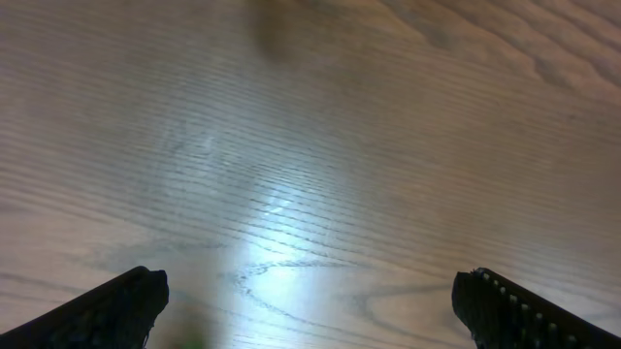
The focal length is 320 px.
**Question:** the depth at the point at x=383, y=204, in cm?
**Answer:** 25 centimetres.

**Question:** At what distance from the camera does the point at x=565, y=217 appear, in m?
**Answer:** 0.27 metres.

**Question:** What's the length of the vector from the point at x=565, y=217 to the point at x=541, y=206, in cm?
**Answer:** 3 centimetres.

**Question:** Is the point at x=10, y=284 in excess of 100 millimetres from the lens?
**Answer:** Yes.

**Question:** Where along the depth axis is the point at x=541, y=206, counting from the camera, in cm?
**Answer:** 26 centimetres.

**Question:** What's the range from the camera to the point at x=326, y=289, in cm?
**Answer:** 28 centimetres.

